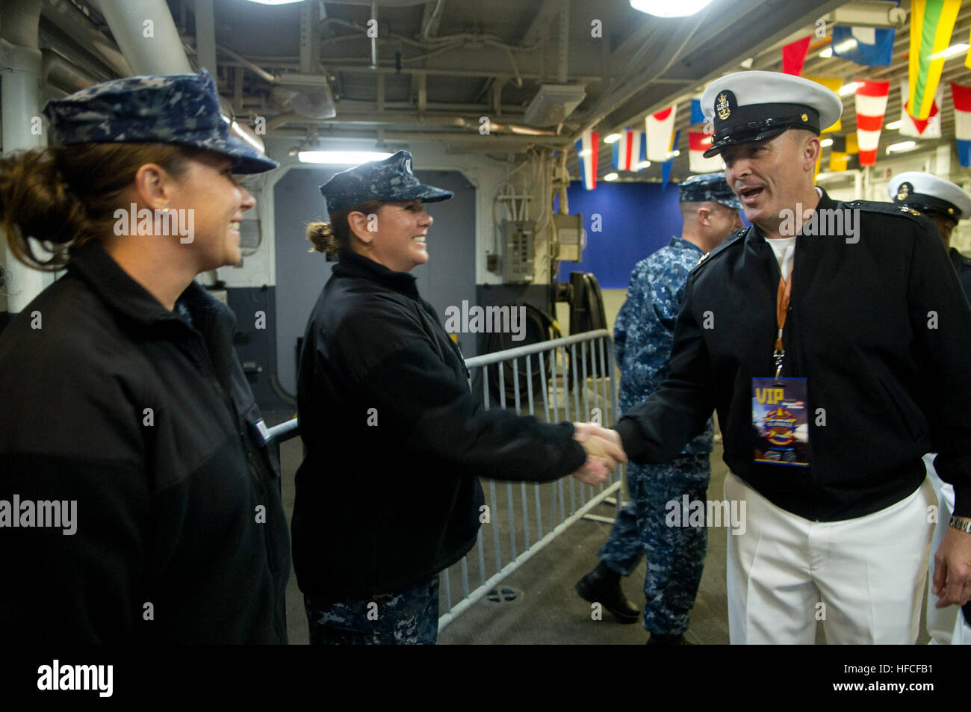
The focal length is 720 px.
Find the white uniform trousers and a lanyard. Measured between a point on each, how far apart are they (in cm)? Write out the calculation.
White uniform trousers: pixel (827, 573), depth ≈ 117.2 cm
Lanyard: pixel (782, 320), depth ≈ 122.1 cm
Gap in the image plane ≈ 41.7 cm
Depth gap = 122.1 − 117.2 = 4.9 cm
Distance = √(gap in the image plane² + depth gap²) = √(41.7² + 4.9²) = 42.0 cm
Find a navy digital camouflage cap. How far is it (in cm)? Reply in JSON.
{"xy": [152, 116], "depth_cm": 90.4}
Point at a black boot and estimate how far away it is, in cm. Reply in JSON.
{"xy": [607, 592], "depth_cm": 214.0}
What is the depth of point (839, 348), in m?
1.163
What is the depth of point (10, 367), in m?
0.802
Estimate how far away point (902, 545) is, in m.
1.154
